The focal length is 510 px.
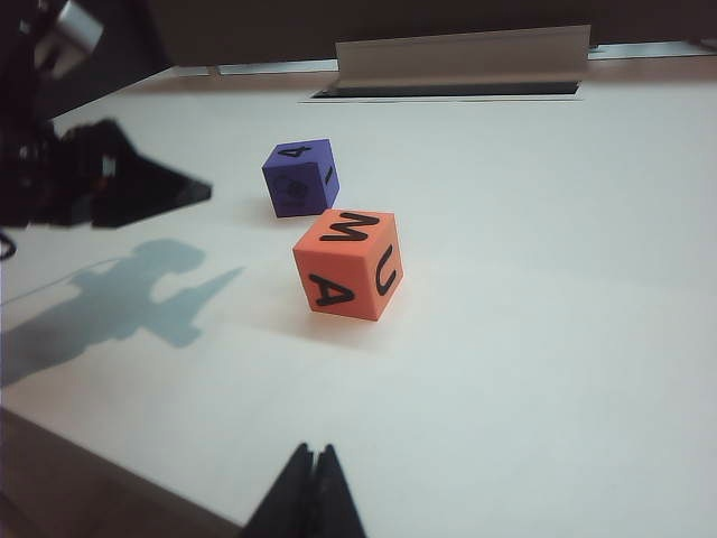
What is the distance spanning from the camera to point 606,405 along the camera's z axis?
24.2cm

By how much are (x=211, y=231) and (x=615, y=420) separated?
1.165ft

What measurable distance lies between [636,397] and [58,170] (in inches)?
12.34

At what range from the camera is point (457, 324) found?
30.5 centimetres

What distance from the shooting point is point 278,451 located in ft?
0.823

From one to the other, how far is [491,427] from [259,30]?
0.856 metres

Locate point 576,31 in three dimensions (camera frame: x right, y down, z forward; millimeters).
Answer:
(265, -294, 641)

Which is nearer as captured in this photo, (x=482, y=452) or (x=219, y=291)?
(x=482, y=452)

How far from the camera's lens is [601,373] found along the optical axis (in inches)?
10.16

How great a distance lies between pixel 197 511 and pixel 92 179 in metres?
0.180

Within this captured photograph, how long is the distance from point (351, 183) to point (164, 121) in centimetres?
44.7

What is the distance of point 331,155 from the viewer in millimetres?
467

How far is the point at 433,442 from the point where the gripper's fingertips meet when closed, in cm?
15.7

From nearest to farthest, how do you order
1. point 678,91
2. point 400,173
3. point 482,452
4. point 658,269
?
point 482,452 → point 658,269 → point 400,173 → point 678,91

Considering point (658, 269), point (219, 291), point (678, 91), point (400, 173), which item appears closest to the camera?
point (658, 269)

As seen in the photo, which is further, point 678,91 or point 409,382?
point 678,91

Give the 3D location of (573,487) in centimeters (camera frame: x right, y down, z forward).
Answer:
(8.6, 9.1, 21.2)

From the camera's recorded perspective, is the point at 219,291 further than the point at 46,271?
No

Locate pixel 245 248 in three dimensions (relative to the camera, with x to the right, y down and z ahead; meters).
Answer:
(-0.099, -0.016, 0.424)

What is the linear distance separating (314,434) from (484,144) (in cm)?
36.6

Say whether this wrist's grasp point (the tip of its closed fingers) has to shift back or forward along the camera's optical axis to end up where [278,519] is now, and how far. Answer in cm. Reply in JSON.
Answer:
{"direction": "back", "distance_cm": 1.8}

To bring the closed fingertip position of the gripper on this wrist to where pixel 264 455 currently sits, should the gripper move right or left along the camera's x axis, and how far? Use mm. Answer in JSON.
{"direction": "left", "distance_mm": 40}

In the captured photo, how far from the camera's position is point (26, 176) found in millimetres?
266

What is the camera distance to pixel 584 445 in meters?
0.227

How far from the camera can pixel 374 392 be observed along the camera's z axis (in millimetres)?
272

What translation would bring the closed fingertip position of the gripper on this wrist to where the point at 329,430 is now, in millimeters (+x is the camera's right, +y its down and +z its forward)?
(-9, 45, 160)

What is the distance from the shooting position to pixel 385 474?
0.757ft
